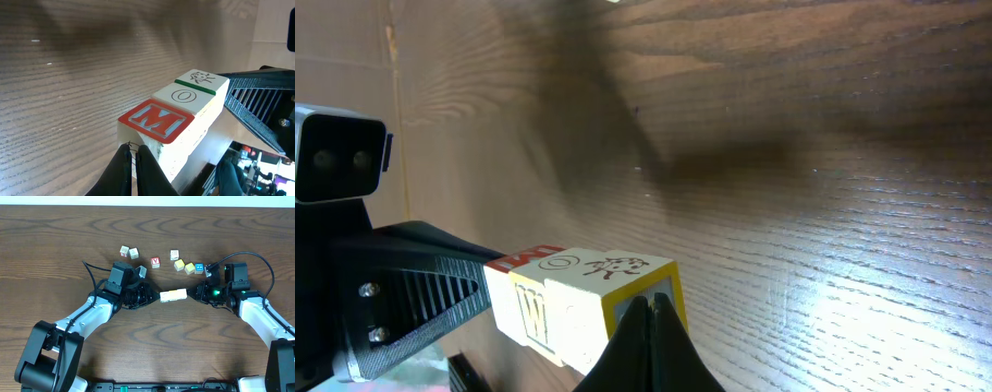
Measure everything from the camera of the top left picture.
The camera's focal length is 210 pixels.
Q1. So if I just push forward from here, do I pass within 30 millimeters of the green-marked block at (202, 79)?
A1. no

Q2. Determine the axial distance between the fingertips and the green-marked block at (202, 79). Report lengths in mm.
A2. The green-marked block at (202, 79) is 56 millimeters ahead.

